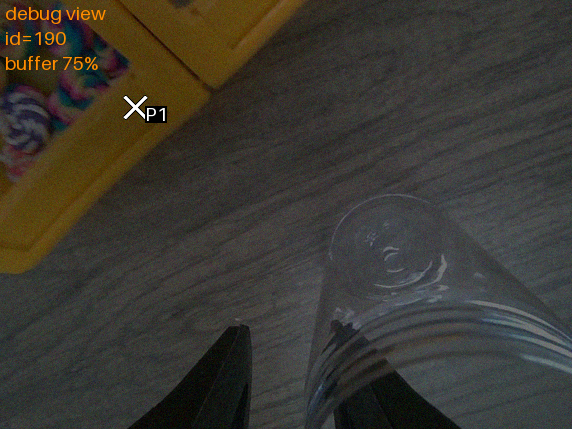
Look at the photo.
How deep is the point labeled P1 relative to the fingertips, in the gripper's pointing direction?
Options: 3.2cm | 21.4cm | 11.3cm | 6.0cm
6.0cm
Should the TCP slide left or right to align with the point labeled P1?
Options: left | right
left
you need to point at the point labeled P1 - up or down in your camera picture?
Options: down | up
up
